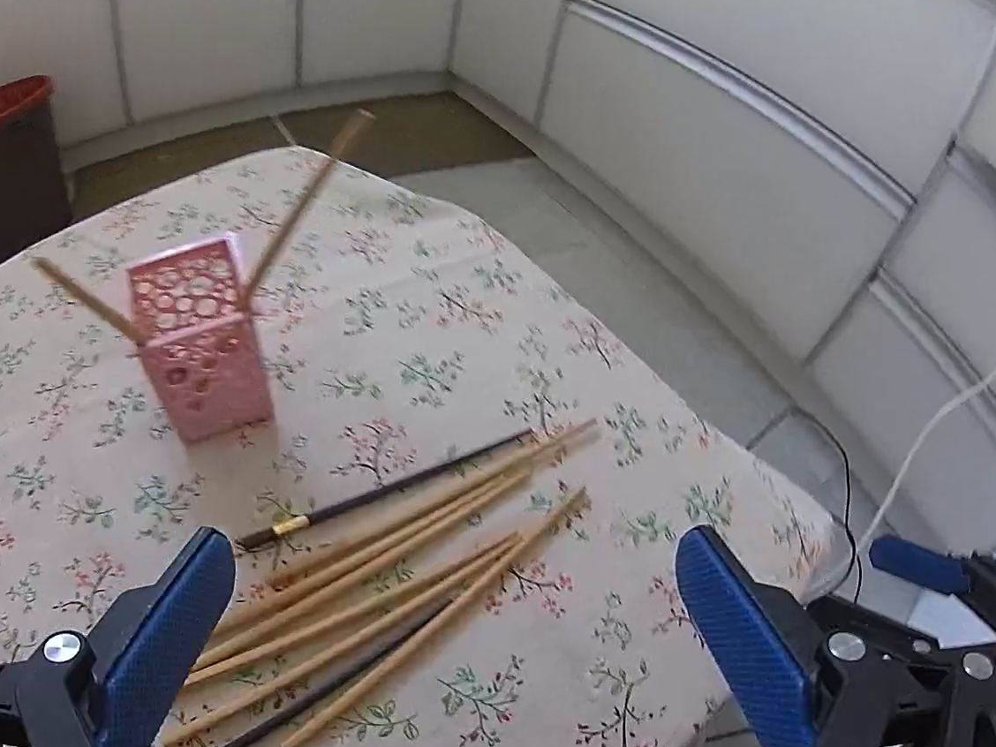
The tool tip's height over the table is 17.6 centimetres.
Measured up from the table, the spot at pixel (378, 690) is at 0.0 centimetres.
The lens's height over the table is 29.9 centimetres.
